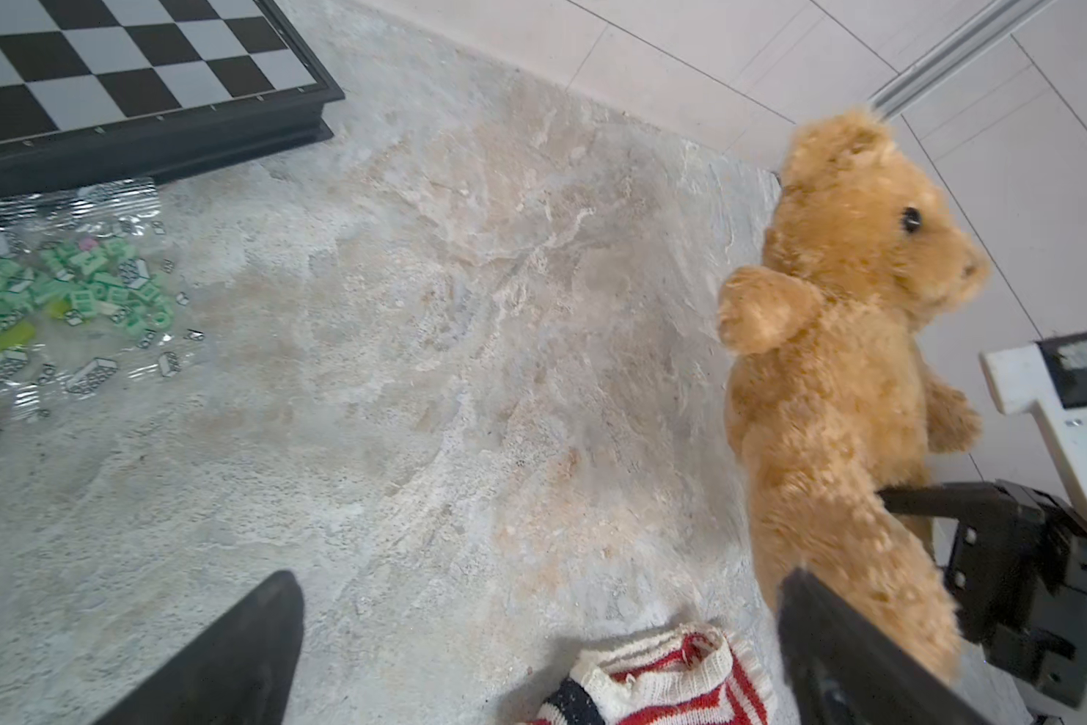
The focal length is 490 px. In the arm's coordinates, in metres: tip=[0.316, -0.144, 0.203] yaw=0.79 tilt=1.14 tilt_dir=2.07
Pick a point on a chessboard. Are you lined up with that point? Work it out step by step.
Chessboard: pixel (16, 44)
Going straight down, the gripper lands at: (314, 643)
Gap right in the picture: about -0.198 m
Gap up in the picture: about 0.227 m
Picture right, in the arm's axes = (cos(yaw), sin(yaw)) = (cos(0.79), sin(0.79)) = (0.704, 0.710)
Picture up, in the arm's axes = (-sin(yaw), cos(yaw)) = (-0.710, 0.704)
Move = gap right * picture right + gap up * picture up = -0.198 * (0.704, 0.710) + 0.227 * (-0.710, 0.704) = (-0.301, 0.019) m
New position = tip + move = (0.316, -0.144) + (-0.301, 0.019) = (0.015, -0.125) m
Distance to move = sqrt((-0.301)^2 + 0.019^2) = 0.302 m
Lined up (within 0.02 m)? 0.302 >= 0.02, so no
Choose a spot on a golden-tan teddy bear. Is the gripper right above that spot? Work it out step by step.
Golden-tan teddy bear: pixel (843, 408)
Going straight down, the gripper lands at: (314, 643)
Gap right in the picture: about 0.209 m
Gap up in the picture: about 0.093 m
Picture right, in the arm's axes = (cos(yaw), sin(yaw)) = (cos(0.79), sin(0.79)) = (0.704, 0.710)
Picture up, in the arm's axes = (-sin(yaw), cos(yaw)) = (-0.710, 0.704)
Move = gap right * picture right + gap up * picture up = 0.209 * (0.704, 0.710) + 0.093 * (-0.710, 0.704) = (0.081, 0.214) m
New position = tip + move = (0.316, -0.144) + (0.081, 0.214) = (0.397, 0.070) m
Distance to move = sqrt(0.081^2 + 0.214^2) = 0.229 m
Lined up (within 0.02 m)? 0.229 >= 0.02, so no
